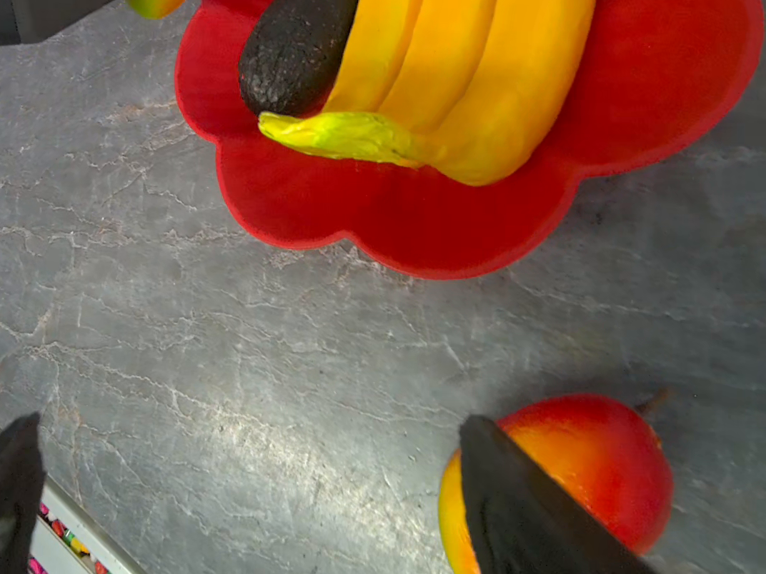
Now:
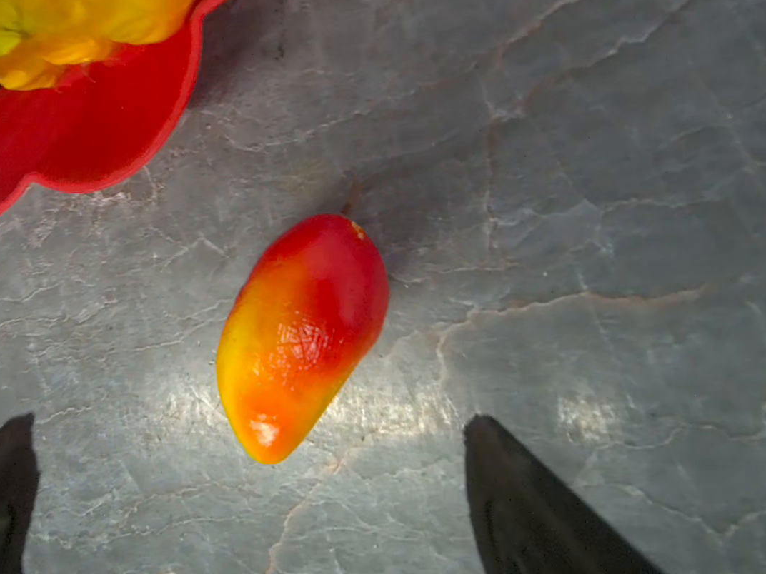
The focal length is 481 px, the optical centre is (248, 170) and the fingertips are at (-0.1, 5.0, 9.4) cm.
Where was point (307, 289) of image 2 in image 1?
[597, 472]
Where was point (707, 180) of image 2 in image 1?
out of view
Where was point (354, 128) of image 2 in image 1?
[659, 327]
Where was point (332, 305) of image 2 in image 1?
[614, 500]
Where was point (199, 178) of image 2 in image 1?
[463, 289]
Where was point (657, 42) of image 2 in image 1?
out of view
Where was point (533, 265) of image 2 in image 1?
out of view
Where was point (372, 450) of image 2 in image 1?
out of view
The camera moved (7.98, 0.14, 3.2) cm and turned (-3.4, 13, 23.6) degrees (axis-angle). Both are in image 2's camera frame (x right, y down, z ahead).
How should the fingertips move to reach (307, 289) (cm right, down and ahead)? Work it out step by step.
In image 1: (597, 472)
Lens distortion: small
Corrected for the turn = (597, 472) rotated by (3.4, -13, -23.6) degrees = (516, 280)
Parallax in x = 516 - 307 = 209 px
Pixels from centre = 516 - 248 = 268 px
Depth = (focal length * move right - pixels from centre * move ahead) / parallax = (481 * 7.98 - 268 * 3.2) / 209 = (3838.38 - 857.6) / 209 = 2980.78 / 209 = 14.3 cm
Right of the camera: about 1.8 cm
Down from the camera: about 3.3 cm
From the fingertips = (right, down, depth) - fingertips = (1.8, 3.3, 14.3) - (-0.1, 5.0, 9.4) = (1.9, -1.7, 4.9) cm
Would the fingertips close on that exact spot? no
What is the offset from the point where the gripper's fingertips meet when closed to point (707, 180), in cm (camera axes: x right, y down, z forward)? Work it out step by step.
In image 1: out of view, so can't triangulate
Estimated depth: about 14.9 cm
Right of the camera = (x - centre x) * depth / focal length = (707 - 248) * 14.9 / 481 = 14.2 cm
Down from the camera = (y - centre y) * depth / focal length = (180 - 170) * 14.9 / 481 = 0.3 cm
From the fingertips = (right, down, depth) - fingertips = (14.2, 0.3, 14.9) - (-0.1, 5.0, 9.4) = (14.3, -4.7, 5.5) cm
Would the fingertips close on that exact spot? no
